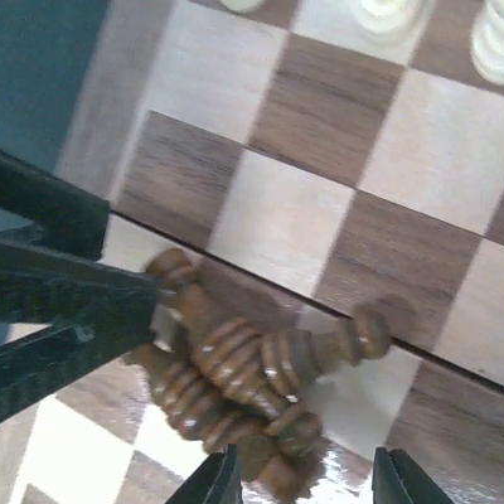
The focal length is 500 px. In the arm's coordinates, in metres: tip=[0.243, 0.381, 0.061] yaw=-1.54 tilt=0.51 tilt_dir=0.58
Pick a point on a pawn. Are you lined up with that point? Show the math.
Pawn: pixel (299, 355)
Where the gripper would land: (335, 437)
Offset right in the image ≈ -0.005 m
Offset up in the image ≈ 0.022 m
Image right, in the arm's axes = (cos(yaw), sin(yaw)) = (cos(-1.54), sin(-1.54)) = (0.031, -1.000)
Image up, in the arm's axes = (-sin(yaw), cos(yaw)) = (1.000, 0.031)
Move = offset right · image right + offset up · image up = -0.005 · (0.031, -1.000) + 0.022 · (1.000, 0.031) = (0.022, 0.006) m
Goal = tip + move = (0.243, 0.381) + (0.022, 0.006) = (0.265, 0.387) m
Distance to move = √(0.022² + 0.006²) = 0.023 m
Lined up (within 0.02 m)? 0.023 ≥ 0.02, so no
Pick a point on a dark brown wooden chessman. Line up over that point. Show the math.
Dark brown wooden chessman: pixel (226, 343)
Where the gripper would land: (335, 437)
Offset right in the image ≈ -0.022 m
Offset up in the image ≈ 0.024 m
Image right, in the arm's axes = (cos(yaw), sin(yaw)) = (cos(-1.54), sin(-1.54)) = (0.031, -1.000)
Image up, in the arm's axes = (-sin(yaw), cos(yaw)) = (1.000, 0.031)
Move = offset right · image right + offset up · image up = -0.022 · (0.031, -1.000) + 0.024 · (1.000, 0.031) = (0.023, 0.023) m
Goal = tip + move = (0.243, 0.381) + (0.023, 0.023) = (0.266, 0.404) m
Distance to move = √(0.023² + 0.023²) = 0.033 m
Lined up before moving (within 0.02 m)? 0.033 ≥ 0.02, so no
